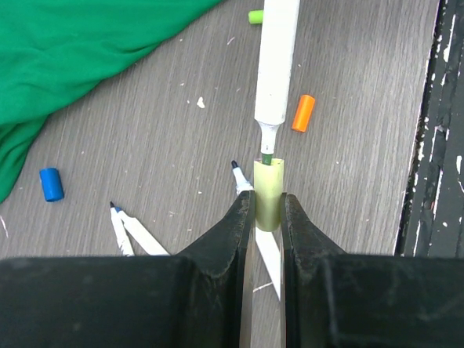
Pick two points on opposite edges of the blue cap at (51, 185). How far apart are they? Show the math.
True span ≈ 3.3 cm
Edge pixels: (47, 167), (55, 200)
Apparent span = √((55 − 47)² + (200 − 167)²) = 34 px
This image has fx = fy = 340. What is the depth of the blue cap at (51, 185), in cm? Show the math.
Depth = focal length × true span / apparent span = 340 × 3.3 / 34 = 33.0 cm
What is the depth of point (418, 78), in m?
0.28
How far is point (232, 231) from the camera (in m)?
0.10
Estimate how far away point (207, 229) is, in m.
0.30
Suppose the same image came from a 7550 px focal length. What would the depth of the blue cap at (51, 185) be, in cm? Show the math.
Depth = focal length × true span / apparent span = 7550 × 3.3 / 34 = 732.8 cm
